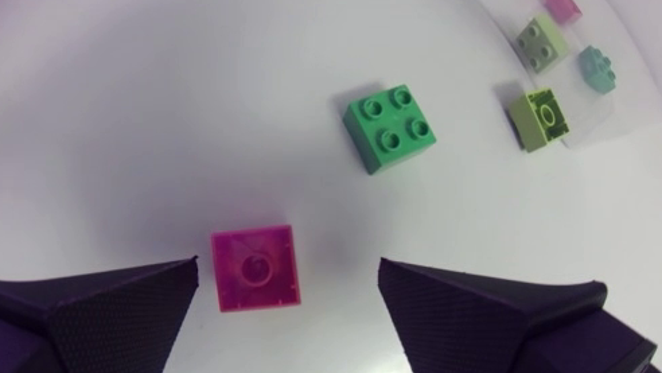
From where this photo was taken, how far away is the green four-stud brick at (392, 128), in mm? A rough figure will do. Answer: 133 millimetres.
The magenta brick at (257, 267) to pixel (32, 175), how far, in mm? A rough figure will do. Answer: 157 millimetres.
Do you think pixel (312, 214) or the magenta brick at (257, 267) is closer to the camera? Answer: The magenta brick at (257, 267).
